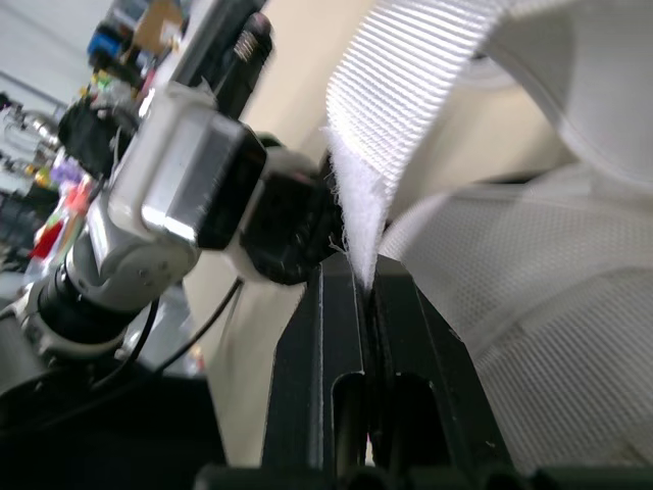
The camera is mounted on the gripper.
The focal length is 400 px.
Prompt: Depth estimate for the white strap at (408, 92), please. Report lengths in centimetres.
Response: 7.2 centimetres

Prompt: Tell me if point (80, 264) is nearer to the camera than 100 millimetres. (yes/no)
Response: No

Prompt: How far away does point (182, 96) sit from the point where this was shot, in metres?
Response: 0.113 metres

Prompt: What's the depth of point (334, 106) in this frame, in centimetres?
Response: 9.4 centimetres

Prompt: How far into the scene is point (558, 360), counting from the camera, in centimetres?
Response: 8.4 centimetres

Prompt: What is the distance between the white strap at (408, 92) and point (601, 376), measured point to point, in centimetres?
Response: 6.8 centimetres

